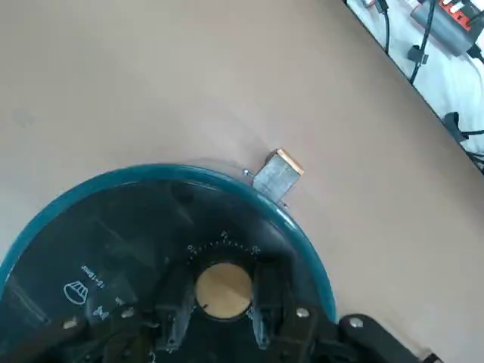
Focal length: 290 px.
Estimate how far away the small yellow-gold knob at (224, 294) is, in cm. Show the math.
Real size ≈ 3.1 cm
Edges: (224, 262), (224, 319)
Size in pixels = 319 − 262 = 57 px
Distance = focal length × real size / size in pixels = 290 × 3.1 / 57 = 15.8 cm
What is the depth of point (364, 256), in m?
0.437
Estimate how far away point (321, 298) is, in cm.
17.6
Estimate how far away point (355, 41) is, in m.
0.421
